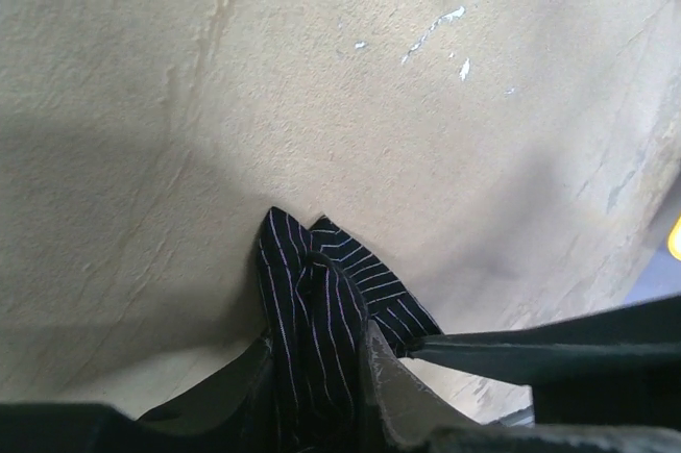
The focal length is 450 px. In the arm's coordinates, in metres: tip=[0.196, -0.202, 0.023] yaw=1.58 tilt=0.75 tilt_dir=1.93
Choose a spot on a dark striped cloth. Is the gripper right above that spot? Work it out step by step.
Dark striped cloth: at (331, 288)
Spot straight below the gripper: (293, 300)
Gap right in the picture ≈ 0.002 m
Gap up in the picture ≈ 0.015 m
Picture right, in the arm's axes = (cos(yaw), sin(yaw)) = (cos(1.58), sin(1.58)) = (-0.009, 1.000)
Picture up, in the arm's axes = (-sin(yaw), cos(yaw)) = (-1.000, -0.009)
Move = gap right × picture right + gap up × picture up = 0.002 × (-0.009, 1.000) + 0.015 × (-1.000, -0.009) = (-0.015, 0.002) m
Goal = tip + move = (0.196, -0.202) + (-0.015, 0.002) = (0.181, -0.200) m
Length of the move = √((-0.015)² + 0.002²) = 0.015 m
Lined up (within 0.02 m)? 0.015 < 0.02, so yes
